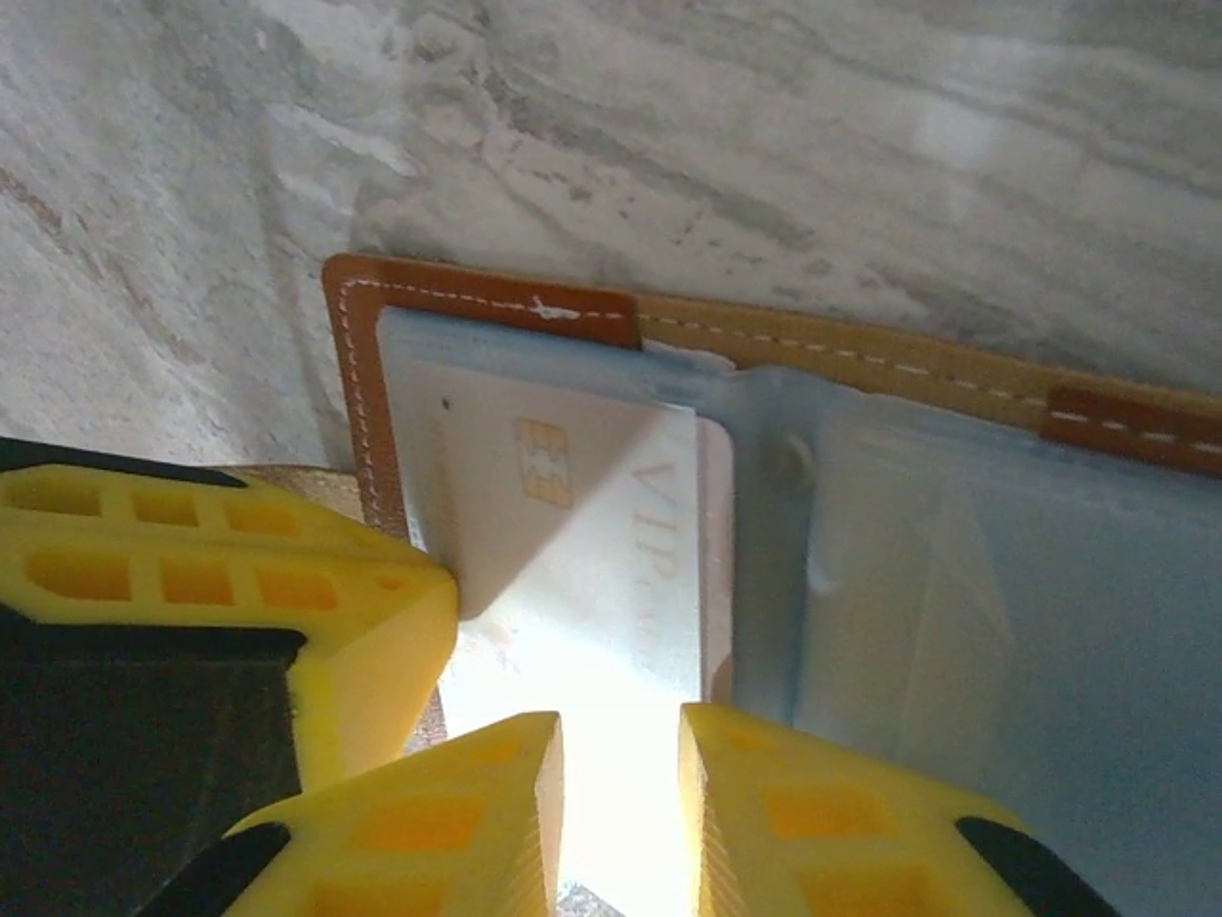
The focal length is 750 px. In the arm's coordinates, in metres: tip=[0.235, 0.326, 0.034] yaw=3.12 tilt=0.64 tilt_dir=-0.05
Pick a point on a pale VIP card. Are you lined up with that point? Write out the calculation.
Pale VIP card: pixel (569, 511)
Where the gripper would land, going straight down: (654, 707)
Gap right in the picture ≈ -0.014 m
Gap up in the picture ≈ 0.026 m
Picture right, in the arm's axes = (cos(yaw), sin(yaw)) = (cos(3.12), sin(3.12)) = (-1.000, 0.022)
Picture up, in the arm's axes = (-sin(yaw), cos(yaw)) = (-0.022, -1.000)
Move = gap right × picture right + gap up × picture up = -0.014 × (-1.000, 0.022) + 0.026 × (-0.022, -1.000) = (0.013, -0.026) m
Target = tip + move = (0.235, 0.326) + (0.013, -0.026) = (0.248, 0.300) m
Length of the move = √(0.013² + (-0.026)²) = 0.029 m
Lined up (within 0.02 m)? 0.029 ≥ 0.02, so no
